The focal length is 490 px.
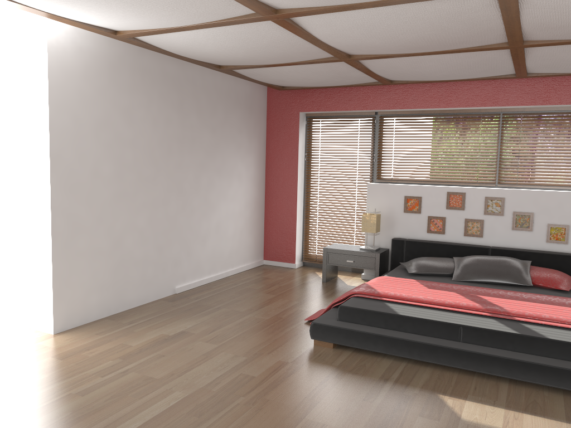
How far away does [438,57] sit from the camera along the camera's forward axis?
4253 millimetres

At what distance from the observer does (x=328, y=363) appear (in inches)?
139

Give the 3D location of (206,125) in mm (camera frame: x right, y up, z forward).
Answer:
(-890, 1003, 5575)

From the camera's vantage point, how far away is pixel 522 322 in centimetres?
357

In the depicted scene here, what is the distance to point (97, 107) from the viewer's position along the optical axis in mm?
4199

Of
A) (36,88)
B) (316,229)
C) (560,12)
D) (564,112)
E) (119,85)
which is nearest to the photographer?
(560,12)

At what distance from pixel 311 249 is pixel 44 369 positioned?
4.06 m

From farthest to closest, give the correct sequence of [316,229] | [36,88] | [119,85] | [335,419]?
[316,229] > [119,85] > [36,88] > [335,419]

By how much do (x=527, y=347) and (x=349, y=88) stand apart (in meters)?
3.90

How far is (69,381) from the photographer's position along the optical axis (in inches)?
123

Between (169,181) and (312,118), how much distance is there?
7.88ft

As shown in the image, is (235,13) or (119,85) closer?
(235,13)

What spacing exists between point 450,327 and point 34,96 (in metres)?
3.58

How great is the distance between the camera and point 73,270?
4.09 meters

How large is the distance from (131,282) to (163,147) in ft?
4.49

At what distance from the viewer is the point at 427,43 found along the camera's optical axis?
12.1 ft

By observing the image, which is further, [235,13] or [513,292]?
[513,292]

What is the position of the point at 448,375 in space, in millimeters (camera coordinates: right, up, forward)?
(1113, -1101, 3373)

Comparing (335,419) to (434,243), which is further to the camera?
(434,243)

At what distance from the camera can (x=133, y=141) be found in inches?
181

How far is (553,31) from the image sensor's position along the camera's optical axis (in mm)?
3371

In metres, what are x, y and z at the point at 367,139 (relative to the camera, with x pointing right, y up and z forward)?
(1.05, 0.95, 6.34)

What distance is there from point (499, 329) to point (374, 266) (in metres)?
2.31
